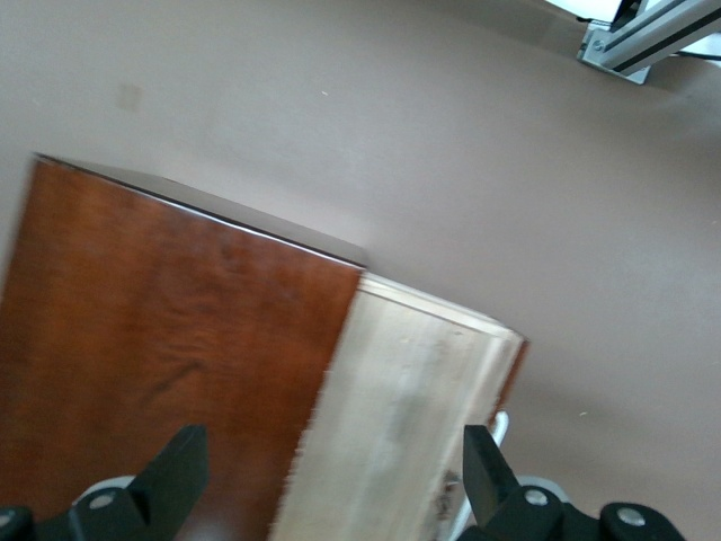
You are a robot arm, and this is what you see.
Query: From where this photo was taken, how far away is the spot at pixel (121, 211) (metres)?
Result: approx. 0.323 m
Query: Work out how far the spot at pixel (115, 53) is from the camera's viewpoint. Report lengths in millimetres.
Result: approx. 502 mm
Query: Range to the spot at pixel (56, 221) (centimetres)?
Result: approx. 32.2 cm
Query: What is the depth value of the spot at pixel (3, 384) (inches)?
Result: approx. 13.3 in
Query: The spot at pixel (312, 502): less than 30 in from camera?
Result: yes
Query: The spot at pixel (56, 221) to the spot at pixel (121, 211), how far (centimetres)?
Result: approx. 4.8 cm
